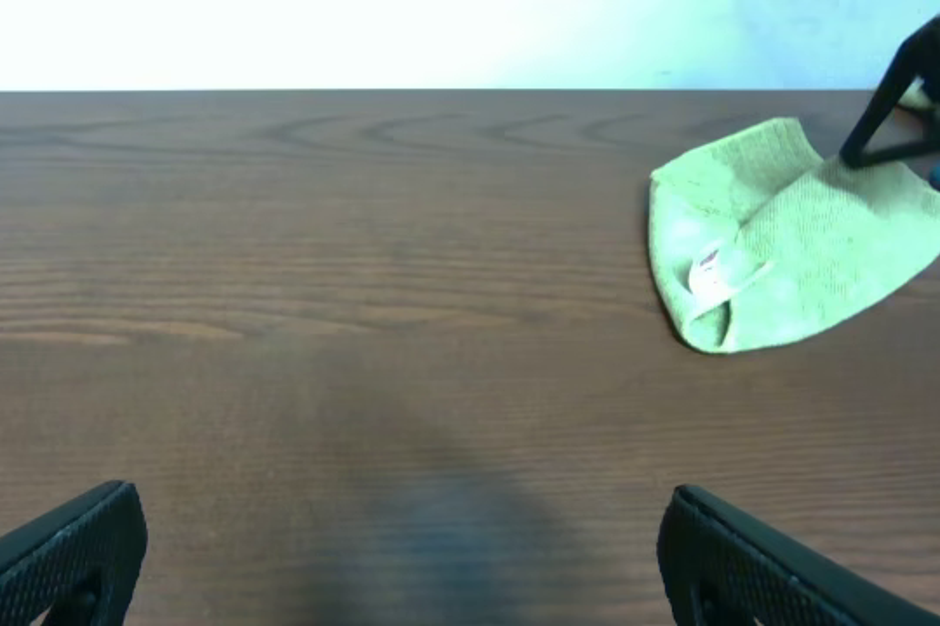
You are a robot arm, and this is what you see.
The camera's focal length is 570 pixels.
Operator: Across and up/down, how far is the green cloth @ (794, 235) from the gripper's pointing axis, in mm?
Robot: right by 263, down by 45
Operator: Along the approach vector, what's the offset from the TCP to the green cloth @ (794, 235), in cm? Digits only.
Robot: 28.6
